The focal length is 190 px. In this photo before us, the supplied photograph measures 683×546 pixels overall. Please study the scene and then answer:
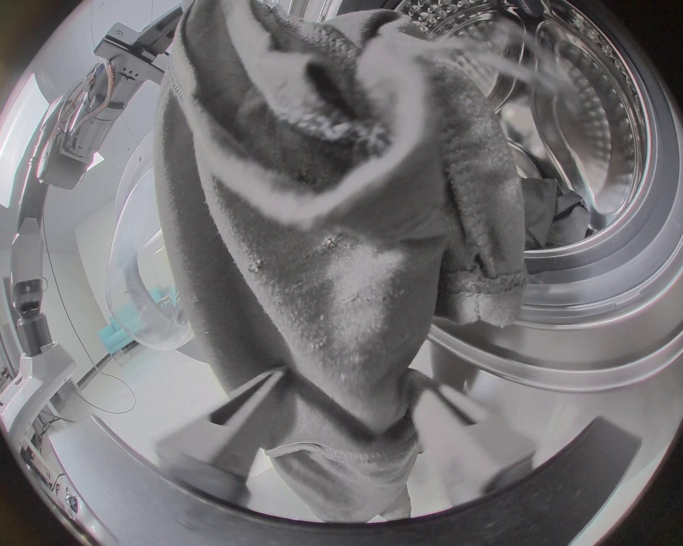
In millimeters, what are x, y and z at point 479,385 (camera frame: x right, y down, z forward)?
(152, 126, 157)

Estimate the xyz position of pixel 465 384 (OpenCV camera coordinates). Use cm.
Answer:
(14.5, 13.3, 17.3)

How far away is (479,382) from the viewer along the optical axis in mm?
156

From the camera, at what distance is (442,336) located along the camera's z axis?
18.4 centimetres

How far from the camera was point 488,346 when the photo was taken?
0.14 metres

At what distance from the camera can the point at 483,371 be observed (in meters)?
0.15

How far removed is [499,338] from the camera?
127mm

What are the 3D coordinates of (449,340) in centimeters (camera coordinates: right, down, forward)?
(11.5, 7.4, 17.7)

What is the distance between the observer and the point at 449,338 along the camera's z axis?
0.18m

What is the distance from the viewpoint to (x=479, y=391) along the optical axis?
0.16 metres

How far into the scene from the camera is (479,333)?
0.480 ft

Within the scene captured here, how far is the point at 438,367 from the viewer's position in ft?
0.67
